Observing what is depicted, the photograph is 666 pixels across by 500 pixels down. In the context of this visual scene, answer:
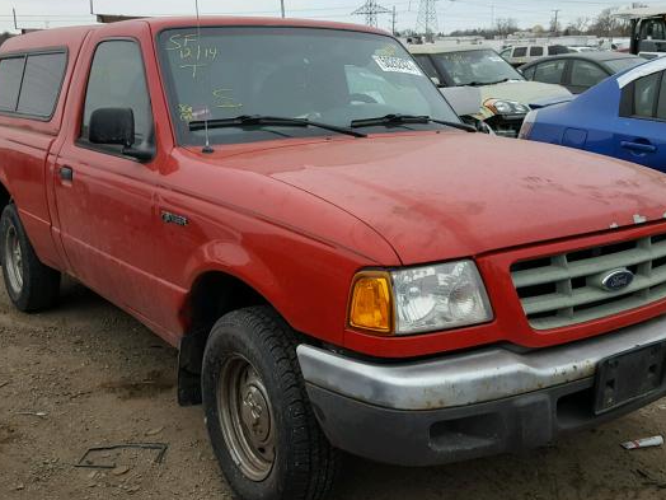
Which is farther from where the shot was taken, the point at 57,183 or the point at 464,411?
the point at 57,183

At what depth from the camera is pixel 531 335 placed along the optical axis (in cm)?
224

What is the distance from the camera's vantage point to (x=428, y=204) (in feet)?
7.67

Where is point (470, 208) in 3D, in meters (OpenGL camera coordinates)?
(0.43, 0.13, -2.33)

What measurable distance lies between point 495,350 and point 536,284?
0.79 feet

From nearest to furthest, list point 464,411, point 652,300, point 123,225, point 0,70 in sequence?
1. point 464,411
2. point 652,300
3. point 123,225
4. point 0,70

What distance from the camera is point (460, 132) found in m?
3.71

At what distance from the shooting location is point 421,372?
2.14 m

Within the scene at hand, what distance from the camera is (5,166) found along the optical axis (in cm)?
483

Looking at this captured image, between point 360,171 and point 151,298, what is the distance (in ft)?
3.98

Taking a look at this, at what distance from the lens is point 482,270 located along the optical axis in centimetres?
218

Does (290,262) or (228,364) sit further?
(228,364)

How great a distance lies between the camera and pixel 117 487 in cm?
306

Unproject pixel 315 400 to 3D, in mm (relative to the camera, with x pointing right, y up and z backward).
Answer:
(-52, -460, -2290)

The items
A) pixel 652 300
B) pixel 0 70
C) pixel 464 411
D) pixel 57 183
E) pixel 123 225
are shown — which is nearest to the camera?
pixel 464 411

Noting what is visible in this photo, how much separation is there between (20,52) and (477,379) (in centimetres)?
420

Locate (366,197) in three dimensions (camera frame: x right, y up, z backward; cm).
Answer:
(11, 17, -238)

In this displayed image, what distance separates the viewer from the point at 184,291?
3004 millimetres

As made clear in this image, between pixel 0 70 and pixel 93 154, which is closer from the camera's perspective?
pixel 93 154

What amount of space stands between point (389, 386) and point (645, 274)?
1.04 meters

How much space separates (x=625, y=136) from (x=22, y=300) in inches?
168

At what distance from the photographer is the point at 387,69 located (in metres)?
3.90

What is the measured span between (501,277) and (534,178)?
60 centimetres
